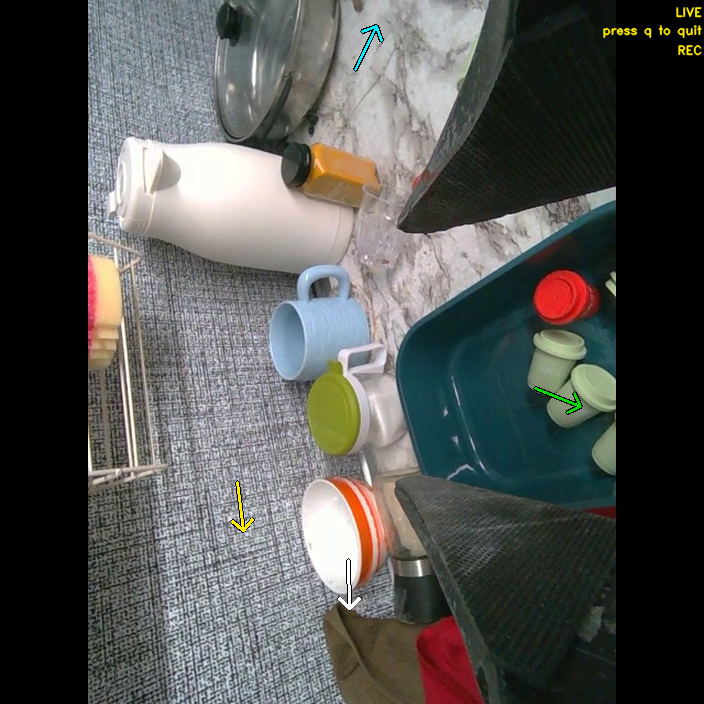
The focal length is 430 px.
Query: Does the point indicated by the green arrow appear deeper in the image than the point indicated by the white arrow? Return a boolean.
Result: False
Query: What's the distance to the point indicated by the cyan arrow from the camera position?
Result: 49.8cm
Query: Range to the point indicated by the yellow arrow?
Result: 46.6cm
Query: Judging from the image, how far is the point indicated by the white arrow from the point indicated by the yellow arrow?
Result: 14.8cm
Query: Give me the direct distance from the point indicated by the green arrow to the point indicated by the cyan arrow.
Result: 48.2cm
